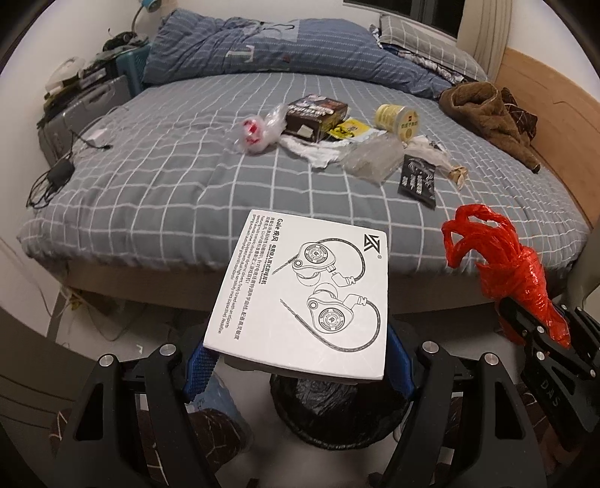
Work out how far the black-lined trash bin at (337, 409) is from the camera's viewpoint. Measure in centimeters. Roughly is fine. 50 centimeters
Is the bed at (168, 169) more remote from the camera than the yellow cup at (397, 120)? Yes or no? No
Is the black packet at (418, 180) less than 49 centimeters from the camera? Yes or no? Yes
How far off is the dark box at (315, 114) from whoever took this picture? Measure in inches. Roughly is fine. 13 inches
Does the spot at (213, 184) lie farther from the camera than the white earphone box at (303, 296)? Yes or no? Yes
